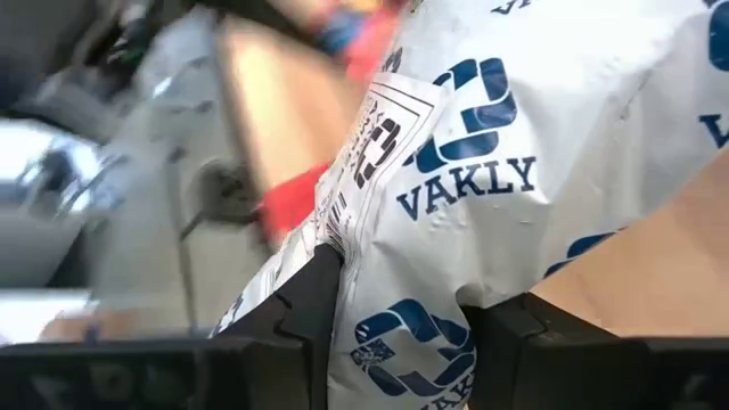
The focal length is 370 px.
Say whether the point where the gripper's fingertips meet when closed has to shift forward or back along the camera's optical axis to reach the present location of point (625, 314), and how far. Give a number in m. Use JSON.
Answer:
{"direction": "forward", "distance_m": 0.049}

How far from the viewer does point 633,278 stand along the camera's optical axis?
157mm

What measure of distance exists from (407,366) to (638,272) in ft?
0.436

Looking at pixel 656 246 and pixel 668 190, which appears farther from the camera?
pixel 656 246

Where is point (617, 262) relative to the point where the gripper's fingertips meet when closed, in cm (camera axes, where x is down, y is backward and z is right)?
(0.6, -5.2, 10.1)

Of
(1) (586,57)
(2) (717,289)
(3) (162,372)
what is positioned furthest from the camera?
(2) (717,289)

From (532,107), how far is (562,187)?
0.015 meters

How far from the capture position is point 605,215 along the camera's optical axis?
0.069m

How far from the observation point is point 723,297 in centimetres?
13.9

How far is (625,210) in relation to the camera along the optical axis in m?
0.069

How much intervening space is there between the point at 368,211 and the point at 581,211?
0.133 feet

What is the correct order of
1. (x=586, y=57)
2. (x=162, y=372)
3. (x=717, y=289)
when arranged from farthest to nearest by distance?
(x=717, y=289) > (x=586, y=57) > (x=162, y=372)

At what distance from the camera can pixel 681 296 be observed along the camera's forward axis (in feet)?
0.482

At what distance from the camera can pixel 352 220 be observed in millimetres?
86

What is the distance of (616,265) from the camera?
161 mm

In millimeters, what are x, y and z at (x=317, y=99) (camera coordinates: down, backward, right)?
(-84, -294, -36)

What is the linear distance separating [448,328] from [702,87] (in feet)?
0.198

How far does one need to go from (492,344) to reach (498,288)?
1.1 centimetres

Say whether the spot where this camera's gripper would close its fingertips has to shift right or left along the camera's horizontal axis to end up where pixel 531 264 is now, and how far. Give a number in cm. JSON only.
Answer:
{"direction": "right", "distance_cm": 2.1}

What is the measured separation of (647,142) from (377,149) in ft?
0.169

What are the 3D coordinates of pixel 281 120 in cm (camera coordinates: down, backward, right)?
(-7.3, -31.7, -6.8)

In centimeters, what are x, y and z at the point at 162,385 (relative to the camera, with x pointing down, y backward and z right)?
(1.7, -3.6, -1.9)

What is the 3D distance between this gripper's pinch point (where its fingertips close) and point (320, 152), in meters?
0.179

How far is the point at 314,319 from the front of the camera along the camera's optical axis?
0.066m

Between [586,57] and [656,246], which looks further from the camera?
[656,246]

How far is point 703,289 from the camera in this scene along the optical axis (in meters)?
0.143

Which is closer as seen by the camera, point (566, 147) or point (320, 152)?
point (566, 147)
